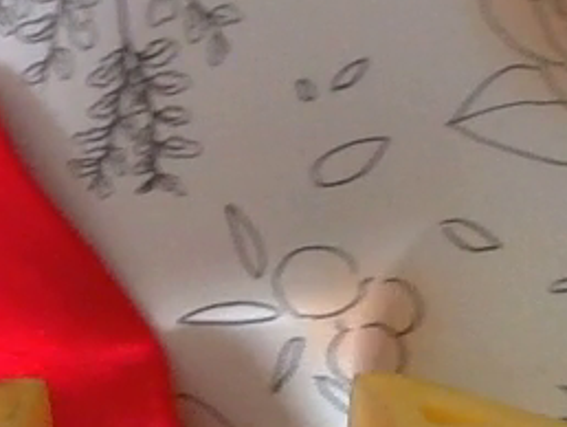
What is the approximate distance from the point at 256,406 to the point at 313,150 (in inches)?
1.23

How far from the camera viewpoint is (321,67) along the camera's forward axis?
93 mm

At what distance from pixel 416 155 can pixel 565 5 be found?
0.070 feet

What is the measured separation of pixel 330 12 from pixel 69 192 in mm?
37

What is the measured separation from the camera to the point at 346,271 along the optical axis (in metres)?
0.10

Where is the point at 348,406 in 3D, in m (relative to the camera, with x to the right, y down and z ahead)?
(0.007, 0.021, 0.103)

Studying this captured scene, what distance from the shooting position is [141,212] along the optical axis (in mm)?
100

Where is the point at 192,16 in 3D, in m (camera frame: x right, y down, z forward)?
(-0.010, -0.022, 0.093)

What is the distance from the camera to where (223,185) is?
98mm

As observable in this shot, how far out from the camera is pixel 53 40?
0.316ft

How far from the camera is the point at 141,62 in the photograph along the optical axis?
9.5cm

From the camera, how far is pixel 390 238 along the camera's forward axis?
9.7 cm

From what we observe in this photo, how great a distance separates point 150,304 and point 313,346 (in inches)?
0.77

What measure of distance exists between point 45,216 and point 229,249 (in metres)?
0.02

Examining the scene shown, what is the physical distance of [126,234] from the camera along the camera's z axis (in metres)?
0.10

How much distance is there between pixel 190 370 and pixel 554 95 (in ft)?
0.17

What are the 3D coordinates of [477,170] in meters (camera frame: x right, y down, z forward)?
(0.020, -0.005, 0.093)

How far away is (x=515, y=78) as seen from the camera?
9.0cm
